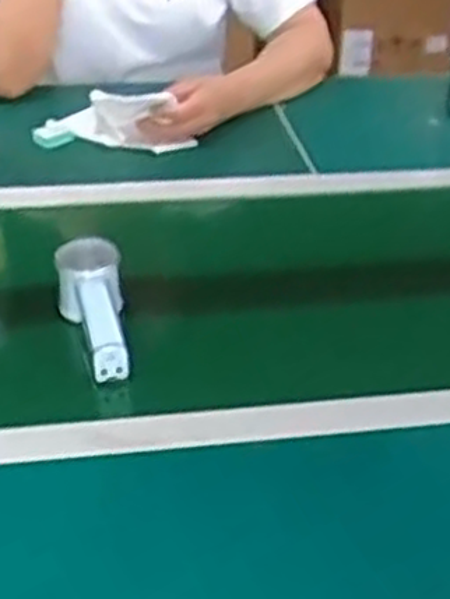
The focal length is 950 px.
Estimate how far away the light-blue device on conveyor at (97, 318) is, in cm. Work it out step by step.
Edge pixels: (87, 236), (99, 383)
True size: about 12.6 cm
Size in pixels = sqrt((99 - 87)^2 + (383 - 236)^2) = 147 px
Distance from the camera = focal length * true size / size in pixels = 950 * 12.6 / 147 = 81.4 cm
